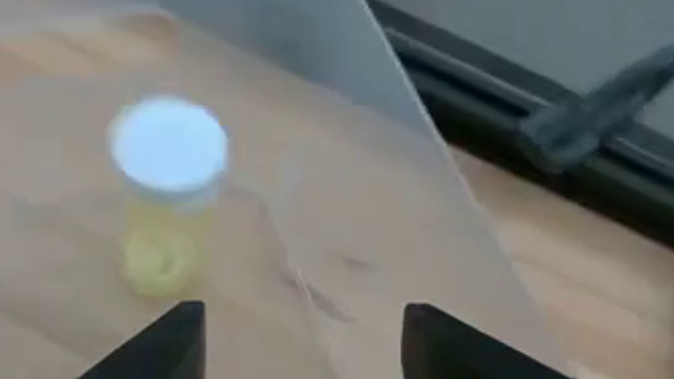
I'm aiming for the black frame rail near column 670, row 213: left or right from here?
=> I'm going with right.
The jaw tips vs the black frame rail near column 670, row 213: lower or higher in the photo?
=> The jaw tips are lower in the photo.
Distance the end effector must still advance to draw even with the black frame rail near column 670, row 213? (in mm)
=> 124 millimetres or so.
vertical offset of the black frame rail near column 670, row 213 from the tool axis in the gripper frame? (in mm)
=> Shift 27 millimetres down.
